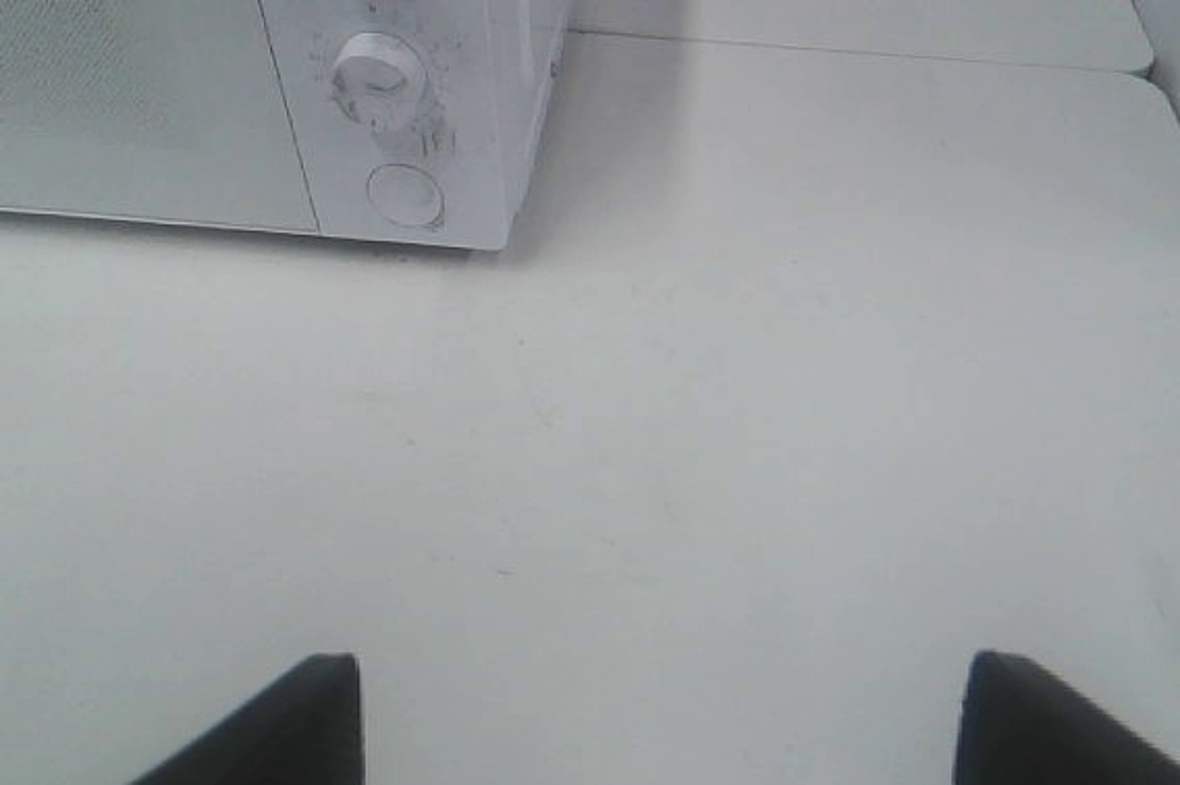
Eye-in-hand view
- Check whether the camera can see a round button. (Y/N)
- Y.
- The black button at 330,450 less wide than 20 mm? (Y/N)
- I can't tell, because I don't see any black button.
